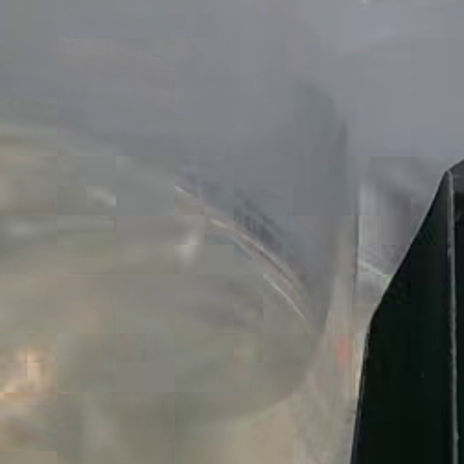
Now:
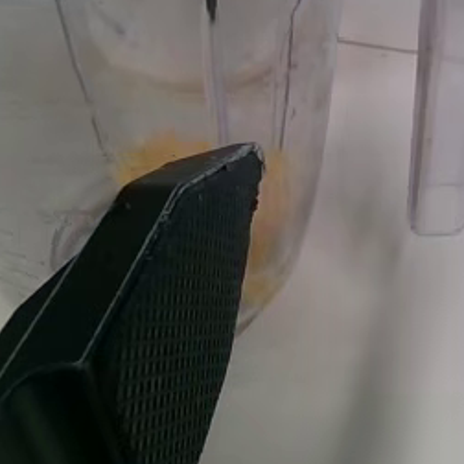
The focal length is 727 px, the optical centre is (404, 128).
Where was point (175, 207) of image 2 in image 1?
on the gripper
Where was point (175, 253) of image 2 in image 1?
on the gripper
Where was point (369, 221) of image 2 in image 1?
out of view
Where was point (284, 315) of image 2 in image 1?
out of view
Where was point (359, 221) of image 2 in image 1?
out of view
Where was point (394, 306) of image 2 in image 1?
out of view
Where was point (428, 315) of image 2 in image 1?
out of view
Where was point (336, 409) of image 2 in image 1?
out of view
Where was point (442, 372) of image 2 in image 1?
out of view
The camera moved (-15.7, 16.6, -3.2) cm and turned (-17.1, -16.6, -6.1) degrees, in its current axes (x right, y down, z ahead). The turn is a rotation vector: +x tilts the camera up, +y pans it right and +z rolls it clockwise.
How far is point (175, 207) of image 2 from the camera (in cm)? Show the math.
Same point in image 1: it moves with the camera, so can't triangulate
Estimated depth ≈ 7.4 cm
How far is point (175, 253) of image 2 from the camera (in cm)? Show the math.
Same point in image 1: it moves with the camera, so can't triangulate
Estimated depth ≈ 7.2 cm
